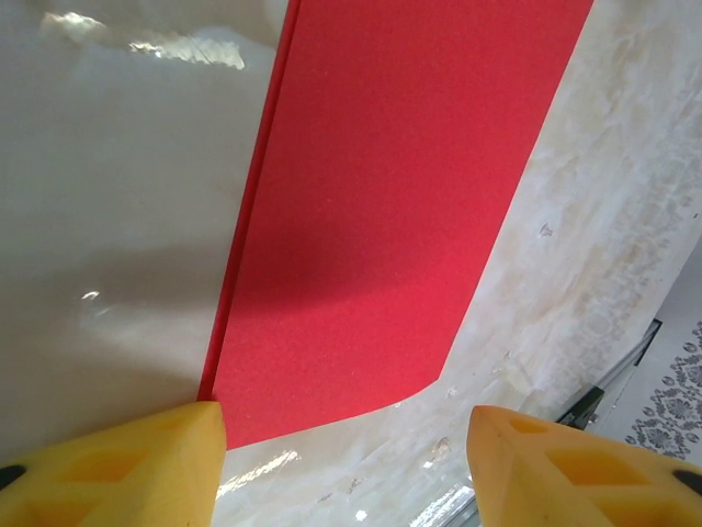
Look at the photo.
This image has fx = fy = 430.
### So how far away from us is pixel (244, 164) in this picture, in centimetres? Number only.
7.5

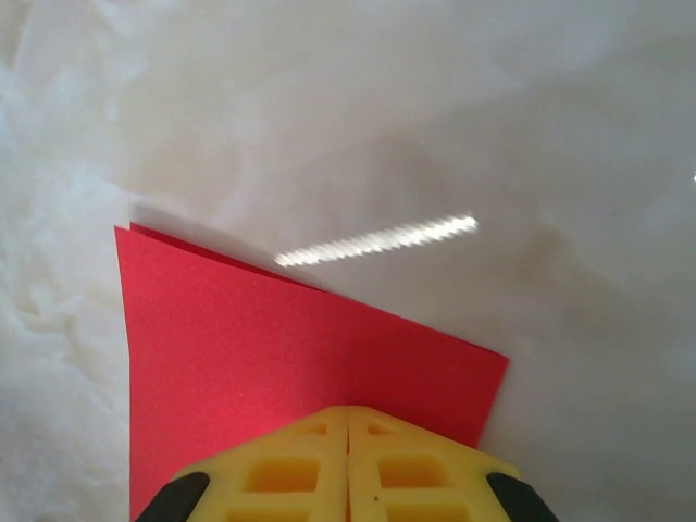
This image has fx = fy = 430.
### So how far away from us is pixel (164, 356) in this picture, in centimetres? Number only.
11.2

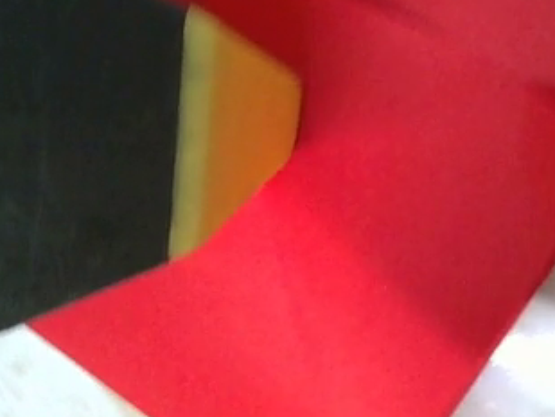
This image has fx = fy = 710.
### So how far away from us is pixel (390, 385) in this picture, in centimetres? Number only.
13.3

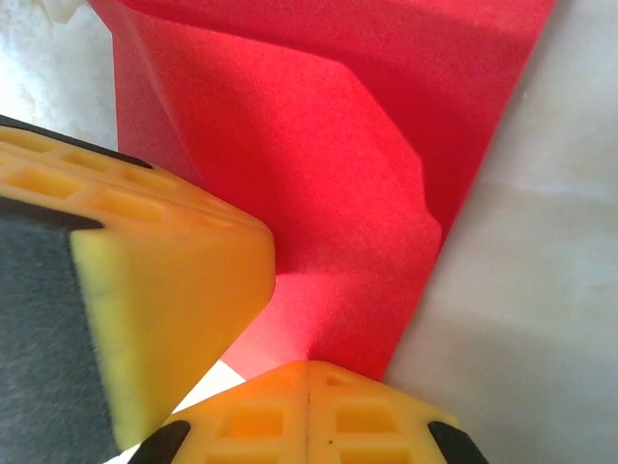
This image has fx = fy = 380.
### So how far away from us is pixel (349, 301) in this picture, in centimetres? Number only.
7.9

